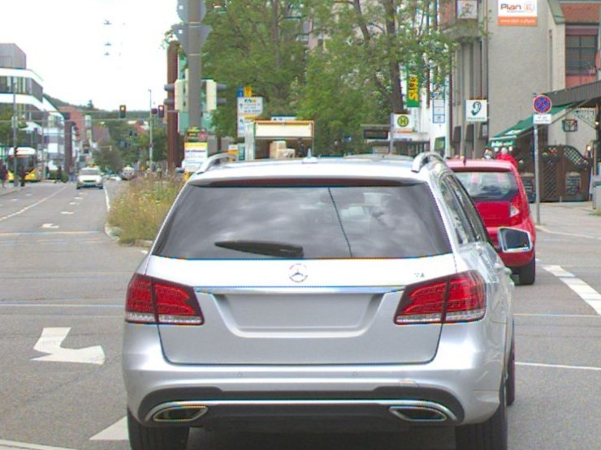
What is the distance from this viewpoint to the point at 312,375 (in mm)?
12226

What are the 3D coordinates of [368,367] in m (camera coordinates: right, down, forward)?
(0.30, 0.62, 12.21)

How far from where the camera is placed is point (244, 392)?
1219 cm

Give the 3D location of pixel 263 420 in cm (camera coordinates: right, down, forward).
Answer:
(-16, 85, 1225)

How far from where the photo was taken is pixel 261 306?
12.3 m

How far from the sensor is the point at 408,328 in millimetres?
12221

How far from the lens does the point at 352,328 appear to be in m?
12.3

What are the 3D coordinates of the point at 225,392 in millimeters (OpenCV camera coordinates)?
(-326, 730, 12207)

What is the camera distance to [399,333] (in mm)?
12218

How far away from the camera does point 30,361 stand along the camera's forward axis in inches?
813

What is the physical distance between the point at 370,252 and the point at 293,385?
2.20 ft

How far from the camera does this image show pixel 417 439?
40.6 ft

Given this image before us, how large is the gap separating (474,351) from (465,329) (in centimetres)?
10

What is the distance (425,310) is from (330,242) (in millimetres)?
651

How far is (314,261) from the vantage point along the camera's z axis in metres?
12.3
